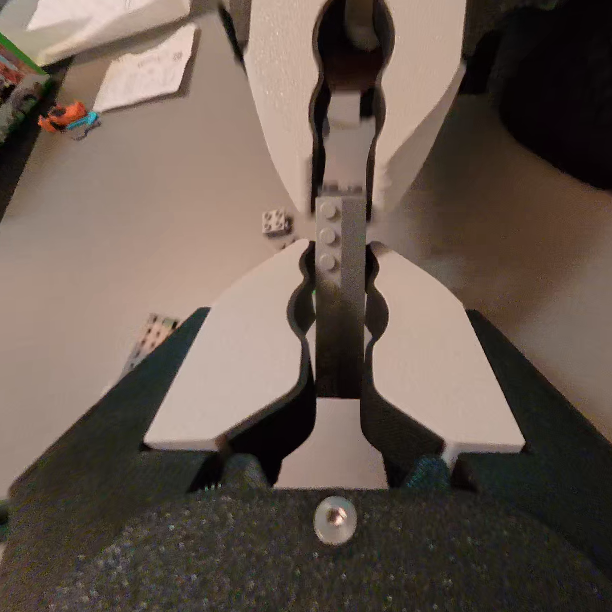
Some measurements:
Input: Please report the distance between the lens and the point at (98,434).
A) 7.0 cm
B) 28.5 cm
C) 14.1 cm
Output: A
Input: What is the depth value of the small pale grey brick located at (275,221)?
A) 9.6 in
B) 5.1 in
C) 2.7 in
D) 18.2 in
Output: A
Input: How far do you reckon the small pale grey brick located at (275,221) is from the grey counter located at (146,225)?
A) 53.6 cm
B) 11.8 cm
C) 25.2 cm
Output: B
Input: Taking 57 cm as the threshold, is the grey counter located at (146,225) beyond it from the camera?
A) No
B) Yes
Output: A
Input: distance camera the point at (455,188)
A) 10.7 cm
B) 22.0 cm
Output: B
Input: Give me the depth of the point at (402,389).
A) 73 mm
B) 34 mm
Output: A
